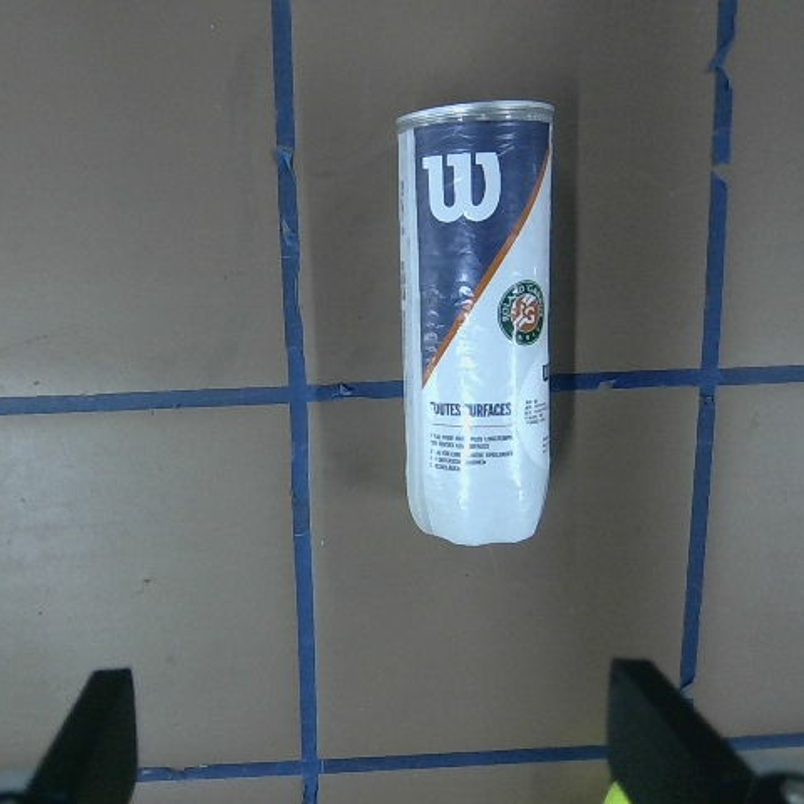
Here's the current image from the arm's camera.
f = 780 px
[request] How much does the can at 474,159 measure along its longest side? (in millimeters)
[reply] 209 millimeters
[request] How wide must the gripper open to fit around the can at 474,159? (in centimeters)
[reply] 6.9 centimeters
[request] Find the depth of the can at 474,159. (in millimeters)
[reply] 352 millimeters
